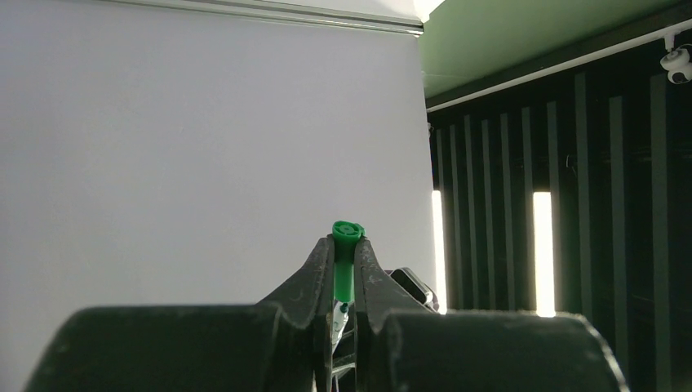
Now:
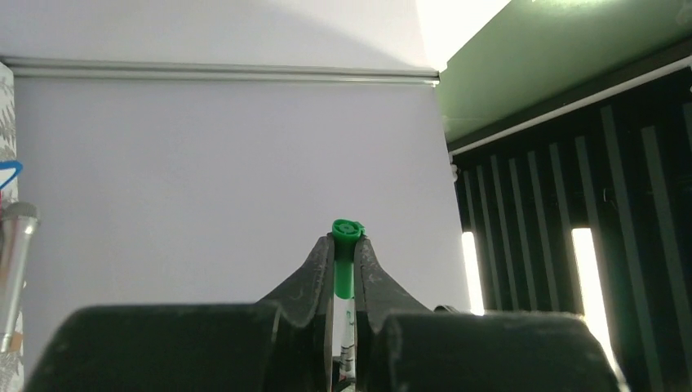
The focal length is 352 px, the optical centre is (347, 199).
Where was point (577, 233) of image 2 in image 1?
[537, 196]
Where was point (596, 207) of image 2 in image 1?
[558, 172]
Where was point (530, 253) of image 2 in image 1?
[492, 213]
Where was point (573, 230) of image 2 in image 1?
[534, 194]
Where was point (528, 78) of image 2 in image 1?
[509, 38]
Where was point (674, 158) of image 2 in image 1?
[634, 130]
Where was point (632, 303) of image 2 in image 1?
[578, 262]
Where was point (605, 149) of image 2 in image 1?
[573, 117]
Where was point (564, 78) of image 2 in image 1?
[544, 41]
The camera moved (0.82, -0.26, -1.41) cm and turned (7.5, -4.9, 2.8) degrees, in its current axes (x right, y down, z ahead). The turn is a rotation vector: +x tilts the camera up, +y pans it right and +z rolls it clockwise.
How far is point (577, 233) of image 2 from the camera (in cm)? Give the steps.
Match in image 1: (537, 196)
Lens distortion: small
Corrected for the turn = (537, 196) rotated by (-7.5, 4.9, -2.8) degrees = (580, 233)
Shift in x = 580 - 577 = 3 px, too small to triangulate
Depth by eye ≈ 221.8 cm
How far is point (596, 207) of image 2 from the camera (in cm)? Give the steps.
Match in image 1: (558, 172)
Lens distortion: small
Corrected for the turn = (558, 172) rotated by (-7.5, 4.9, -2.8) degrees = (600, 206)
Shift in x = 600 - 596 = 4 px, too small to triangulate
Depth by eye ≈ 207.6 cm
